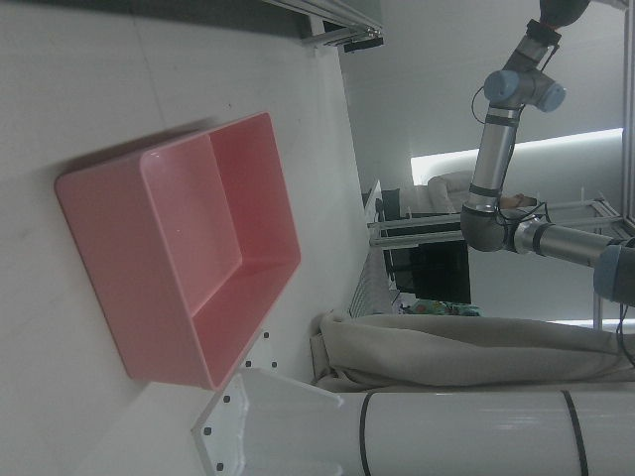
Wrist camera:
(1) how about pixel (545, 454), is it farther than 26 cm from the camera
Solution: yes
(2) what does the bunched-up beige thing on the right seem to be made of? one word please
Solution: fabric
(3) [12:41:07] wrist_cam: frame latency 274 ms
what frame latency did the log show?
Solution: the log showed a frame latency of 274 ms.
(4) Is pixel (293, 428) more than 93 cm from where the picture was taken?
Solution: no
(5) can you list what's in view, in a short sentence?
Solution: there's a pink bin on a pale surface, a robot arm with blue-grey joint caps, some beige cloth, metal framing, a dark screen and part of a white gripper.
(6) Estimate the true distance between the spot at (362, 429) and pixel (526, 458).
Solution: around 20 cm
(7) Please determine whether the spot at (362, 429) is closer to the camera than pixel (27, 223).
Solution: no
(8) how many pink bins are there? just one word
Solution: one
